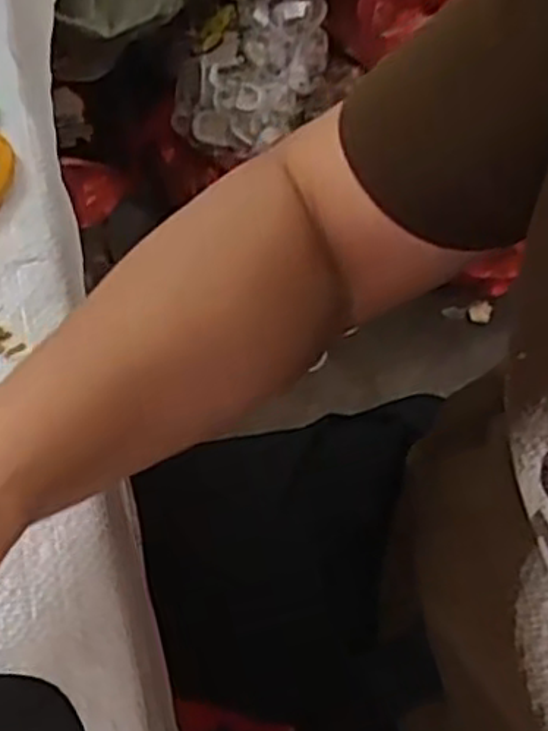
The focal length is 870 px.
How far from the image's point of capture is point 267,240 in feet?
1.049

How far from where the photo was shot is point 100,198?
132.5 cm

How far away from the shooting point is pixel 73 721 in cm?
29.0

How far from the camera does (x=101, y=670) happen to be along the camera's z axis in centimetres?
30.3

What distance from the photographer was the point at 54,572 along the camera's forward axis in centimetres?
32.0

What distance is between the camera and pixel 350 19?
1309mm

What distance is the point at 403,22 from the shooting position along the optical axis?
4.085ft

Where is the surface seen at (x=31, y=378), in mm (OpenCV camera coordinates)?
(-76, 4, 268)

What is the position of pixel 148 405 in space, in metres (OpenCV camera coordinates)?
(-0.042, 0.013, 0.284)

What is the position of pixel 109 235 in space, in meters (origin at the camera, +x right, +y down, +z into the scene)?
(-0.252, -0.191, 1.330)

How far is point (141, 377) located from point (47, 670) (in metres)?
0.116

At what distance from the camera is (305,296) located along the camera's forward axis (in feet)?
1.104

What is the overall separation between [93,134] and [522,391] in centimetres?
114.6

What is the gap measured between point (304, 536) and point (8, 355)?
0.192 m

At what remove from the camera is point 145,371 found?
281 millimetres
